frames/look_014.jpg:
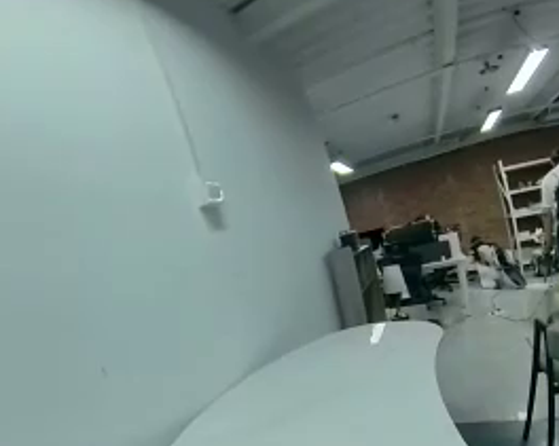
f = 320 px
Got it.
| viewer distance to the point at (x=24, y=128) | 53 cm |
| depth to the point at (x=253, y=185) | 134 cm |
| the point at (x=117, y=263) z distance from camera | 63 cm |
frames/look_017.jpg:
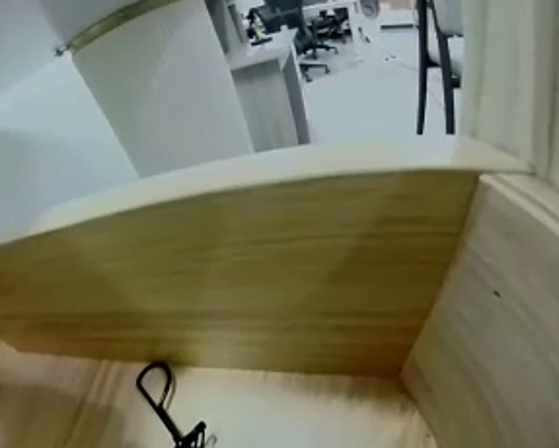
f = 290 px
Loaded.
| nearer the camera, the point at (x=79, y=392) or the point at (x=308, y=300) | the point at (x=308, y=300) |
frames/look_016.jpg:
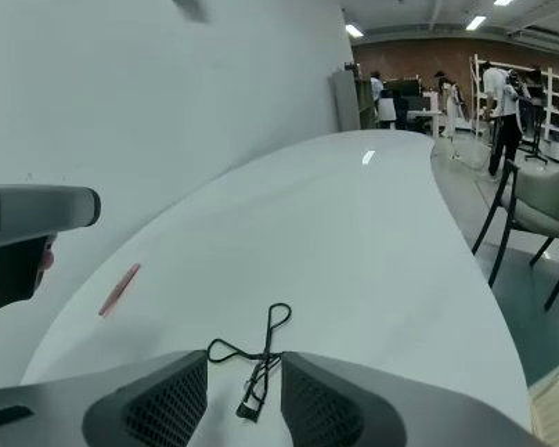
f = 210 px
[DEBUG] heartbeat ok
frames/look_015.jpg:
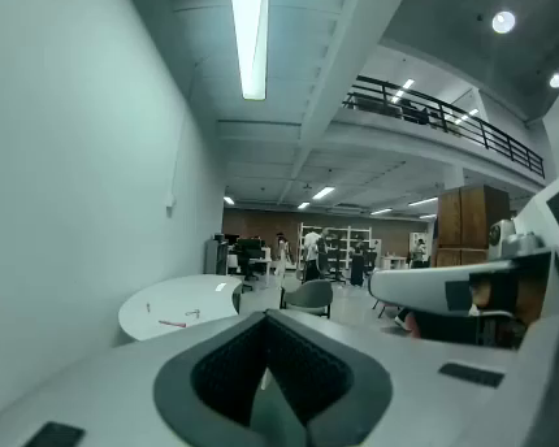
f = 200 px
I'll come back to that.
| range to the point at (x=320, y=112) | 176 cm |
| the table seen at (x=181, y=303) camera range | 93 cm |
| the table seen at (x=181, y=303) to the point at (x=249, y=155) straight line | 299 cm |
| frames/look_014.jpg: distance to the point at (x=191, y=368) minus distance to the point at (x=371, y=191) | -537 cm |
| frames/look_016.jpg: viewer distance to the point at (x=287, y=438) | 9 cm |
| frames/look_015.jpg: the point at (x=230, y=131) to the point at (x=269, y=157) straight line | 125 cm |
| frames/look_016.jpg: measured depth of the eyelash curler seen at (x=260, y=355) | 15 cm |
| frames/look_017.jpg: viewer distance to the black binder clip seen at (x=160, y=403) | 11 cm |
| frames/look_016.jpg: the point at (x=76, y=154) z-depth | 29 cm |
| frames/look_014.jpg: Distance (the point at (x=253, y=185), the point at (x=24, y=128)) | 90 cm |
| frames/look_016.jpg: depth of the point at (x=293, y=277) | 22 cm |
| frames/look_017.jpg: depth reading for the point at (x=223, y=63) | 58 cm |
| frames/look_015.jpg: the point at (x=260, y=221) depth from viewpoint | 559 cm |
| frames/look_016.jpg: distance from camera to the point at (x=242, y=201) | 42 cm |
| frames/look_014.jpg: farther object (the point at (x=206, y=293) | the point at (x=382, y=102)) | the point at (x=382, y=102) |
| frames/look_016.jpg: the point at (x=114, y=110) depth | 34 cm |
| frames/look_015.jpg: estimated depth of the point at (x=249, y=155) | 341 cm |
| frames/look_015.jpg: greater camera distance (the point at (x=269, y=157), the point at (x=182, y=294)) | the point at (x=269, y=157) |
